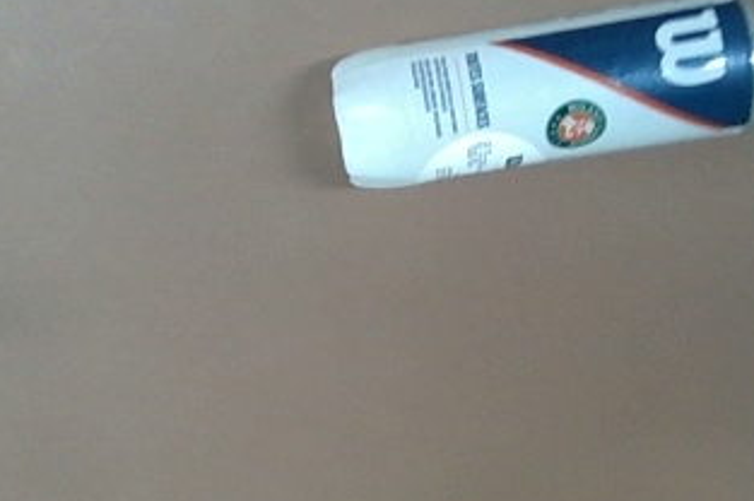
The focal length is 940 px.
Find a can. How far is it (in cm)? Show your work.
Location: (651, 75)
Edge pixels: (541, 24), (562, 157)
Size in pixels = sqrt((562 - 541)^2 + (157 - 24)^2) = 135 px
True size: about 6.8 cm
Depth = focal length * true size / size in pixels = 940 * 6.8 / 135 = 47.3 cm
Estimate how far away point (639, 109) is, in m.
0.462
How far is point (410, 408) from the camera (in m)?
0.598
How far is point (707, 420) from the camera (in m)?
0.593
